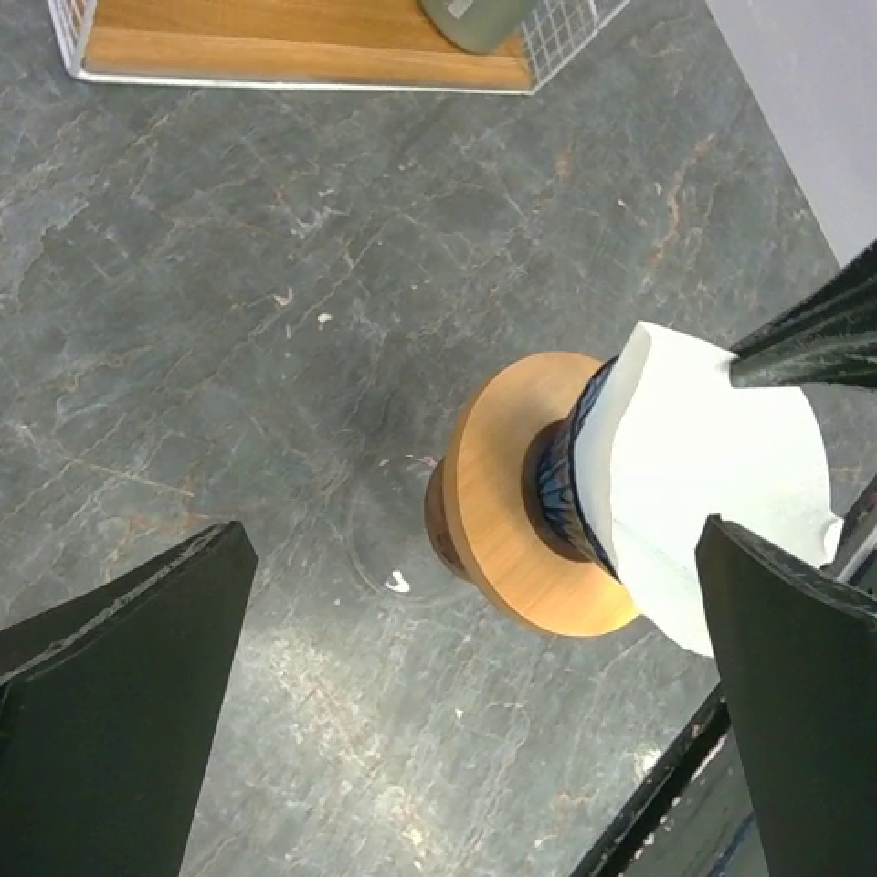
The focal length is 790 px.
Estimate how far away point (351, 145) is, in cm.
47.2
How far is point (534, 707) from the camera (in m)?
0.472
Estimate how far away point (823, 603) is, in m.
0.098
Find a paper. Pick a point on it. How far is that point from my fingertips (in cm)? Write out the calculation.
Where the fingertips would meet: at (472, 539), depth ≈ 14.9 cm
Paper: at (698, 448), depth ≈ 25.3 cm
Forward = object depth - fingertip depth = 25.3 - 14.9 = 10.4 cm
Right of the fingertips ≈ 7.1 cm
Down from the fingertips ≈ -1.6 cm
Total distance = √(forward² + right² + down²) = √(10.4² + 7.1² + (-1.6)²) = 12.7 cm
